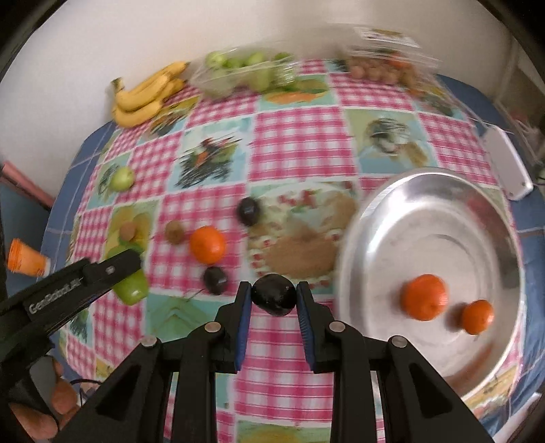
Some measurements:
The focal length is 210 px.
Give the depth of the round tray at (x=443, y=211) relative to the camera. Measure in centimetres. 16.7 centimetres
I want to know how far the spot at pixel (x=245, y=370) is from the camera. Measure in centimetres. 16.1 centimetres
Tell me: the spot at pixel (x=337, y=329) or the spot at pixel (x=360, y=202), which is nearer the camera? the spot at pixel (x=337, y=329)
